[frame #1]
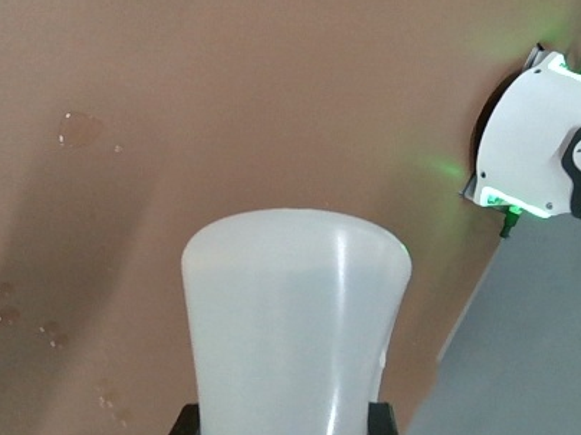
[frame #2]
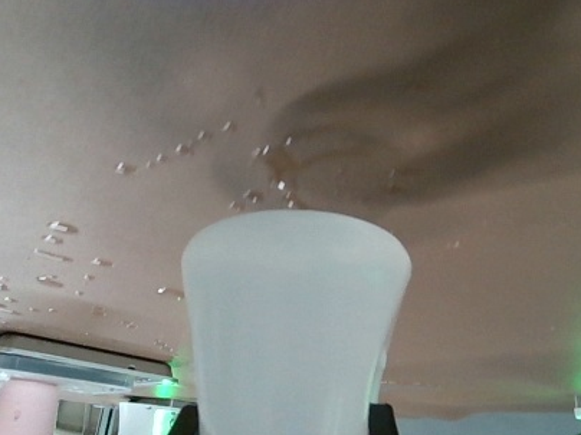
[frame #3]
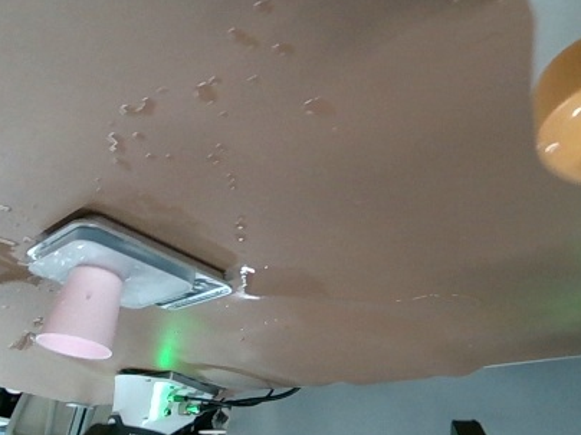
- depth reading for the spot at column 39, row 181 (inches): 22
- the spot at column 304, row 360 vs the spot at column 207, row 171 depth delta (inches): 21
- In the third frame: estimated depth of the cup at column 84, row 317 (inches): 23
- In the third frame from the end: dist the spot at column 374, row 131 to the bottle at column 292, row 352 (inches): 14
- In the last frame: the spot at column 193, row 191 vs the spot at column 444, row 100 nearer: spot at column 444, row 100
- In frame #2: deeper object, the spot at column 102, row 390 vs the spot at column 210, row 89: spot at column 102, row 390
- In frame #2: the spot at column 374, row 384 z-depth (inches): 6
